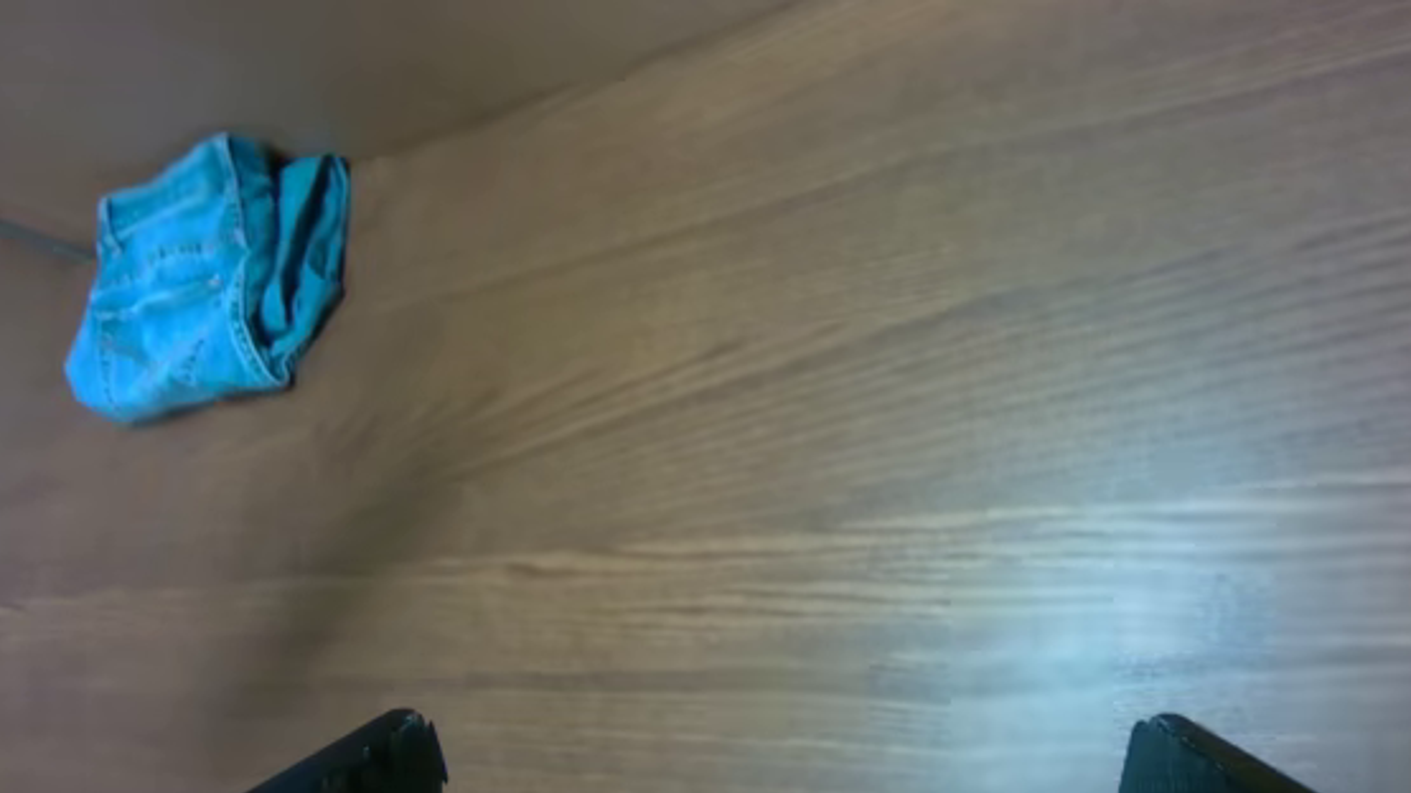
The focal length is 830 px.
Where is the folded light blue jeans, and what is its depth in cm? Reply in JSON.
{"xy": [204, 280], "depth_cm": 69.0}
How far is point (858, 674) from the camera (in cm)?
40.9
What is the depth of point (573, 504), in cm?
51.5
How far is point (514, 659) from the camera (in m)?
0.498
